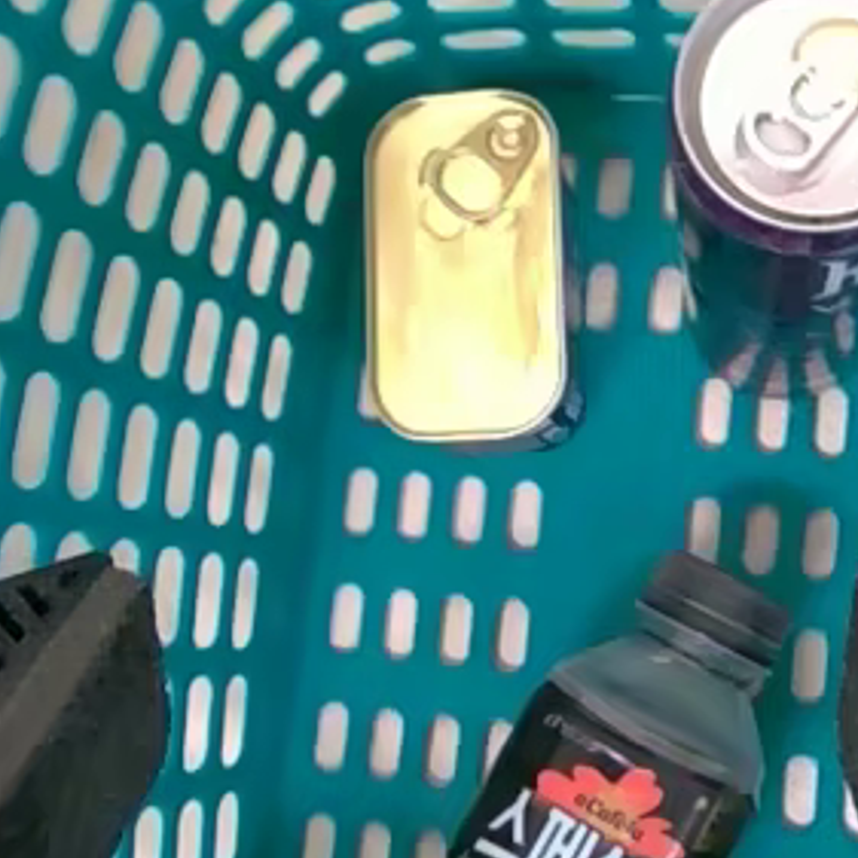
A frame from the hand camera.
[INFO] the gold-lidded tin tip-to-tip length: 10.3 centimeters
[INFO] point-to-point distance the gold-lidded tin near (468, 273)–the can near (822, 105): 13.5 centimeters
[INFO] the gold-lidded tin real width: 5.6 centimeters
